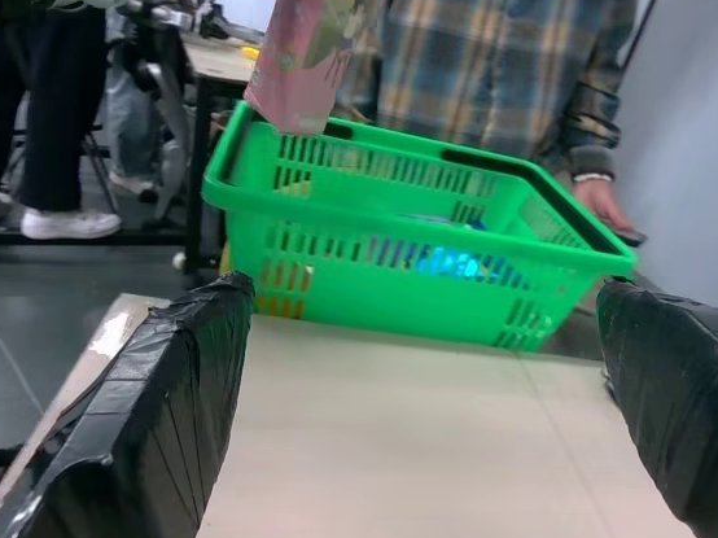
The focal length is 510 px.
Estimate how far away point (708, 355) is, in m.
0.070
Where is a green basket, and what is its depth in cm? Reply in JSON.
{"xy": [403, 249], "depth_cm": 47.9}
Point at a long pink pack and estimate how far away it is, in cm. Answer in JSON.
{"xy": [310, 46], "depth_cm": 43.6}
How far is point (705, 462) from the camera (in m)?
0.069
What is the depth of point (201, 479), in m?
0.074
